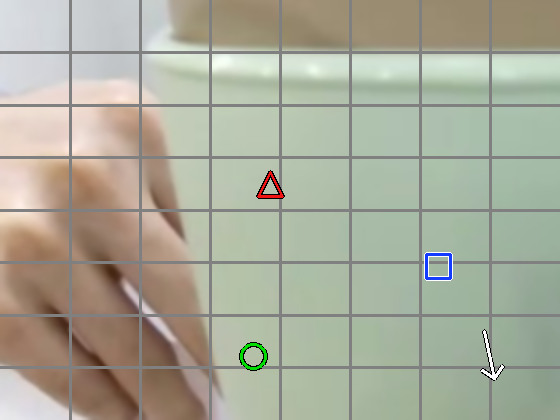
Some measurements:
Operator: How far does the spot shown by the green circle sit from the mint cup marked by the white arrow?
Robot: approx 2.5 centimeters
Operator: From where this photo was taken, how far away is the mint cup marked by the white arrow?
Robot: That's 6.6 centimeters.
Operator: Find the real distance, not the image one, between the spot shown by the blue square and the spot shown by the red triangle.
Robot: 1.6 centimeters or so.
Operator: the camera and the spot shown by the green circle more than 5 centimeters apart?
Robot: Yes.
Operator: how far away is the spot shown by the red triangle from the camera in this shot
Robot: It's 6.7 centimeters away.
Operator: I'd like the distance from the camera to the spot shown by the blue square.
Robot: Looks like 6.3 centimeters.
